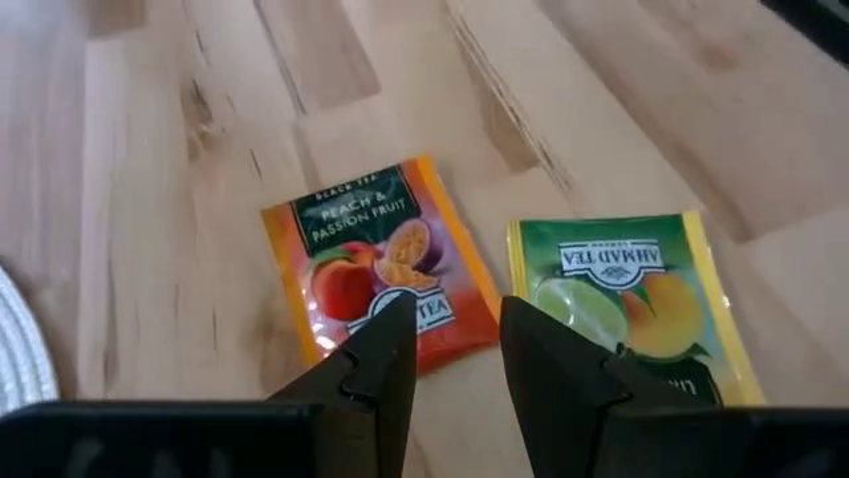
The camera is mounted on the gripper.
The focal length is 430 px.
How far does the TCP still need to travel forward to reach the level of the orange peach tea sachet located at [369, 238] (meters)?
Roughly 0.045 meters ahead of the tips.

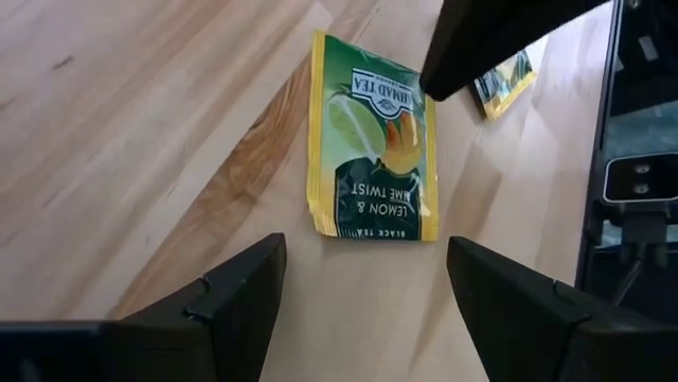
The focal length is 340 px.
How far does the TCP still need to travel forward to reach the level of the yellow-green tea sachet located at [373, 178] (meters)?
Roughly 0.025 meters ahead of the tips.

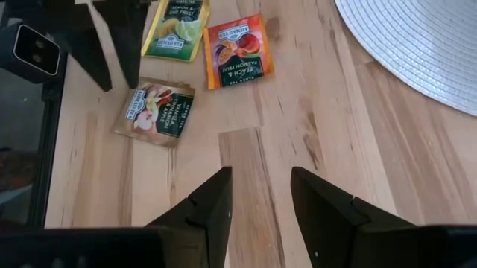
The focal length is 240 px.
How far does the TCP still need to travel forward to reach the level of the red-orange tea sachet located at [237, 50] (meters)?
Roughly 0.159 meters ahead of the tips.

